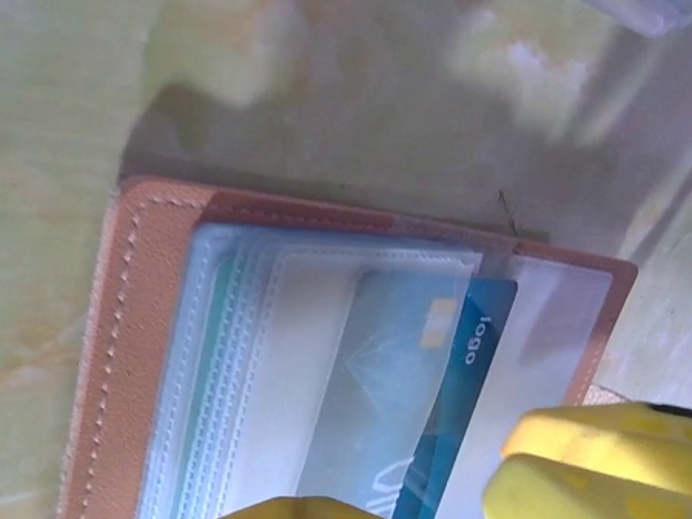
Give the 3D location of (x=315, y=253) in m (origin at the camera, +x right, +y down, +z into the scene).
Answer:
(-0.005, -0.001, 0.101)

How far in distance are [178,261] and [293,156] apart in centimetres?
2.9

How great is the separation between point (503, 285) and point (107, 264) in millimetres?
90

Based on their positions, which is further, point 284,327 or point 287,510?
point 284,327

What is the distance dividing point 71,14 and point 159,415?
0.059 m

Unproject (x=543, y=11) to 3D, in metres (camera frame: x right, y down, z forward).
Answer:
(0.042, -0.053, 0.138)

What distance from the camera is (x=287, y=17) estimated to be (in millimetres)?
95

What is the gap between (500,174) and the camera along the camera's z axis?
0.148 m

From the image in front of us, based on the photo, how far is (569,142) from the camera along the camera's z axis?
0.541 feet

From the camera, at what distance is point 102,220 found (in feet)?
0.276

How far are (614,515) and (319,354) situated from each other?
59 mm

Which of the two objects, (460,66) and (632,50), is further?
(632,50)

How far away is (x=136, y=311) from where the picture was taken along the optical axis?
87 mm

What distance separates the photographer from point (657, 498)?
11.4cm

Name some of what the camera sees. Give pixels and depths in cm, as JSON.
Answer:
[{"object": "brown card holder", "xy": [108, 393], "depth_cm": 8.9}]

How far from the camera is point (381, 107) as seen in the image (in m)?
0.115

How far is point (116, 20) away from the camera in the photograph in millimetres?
78

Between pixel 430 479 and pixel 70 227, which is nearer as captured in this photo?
pixel 70 227
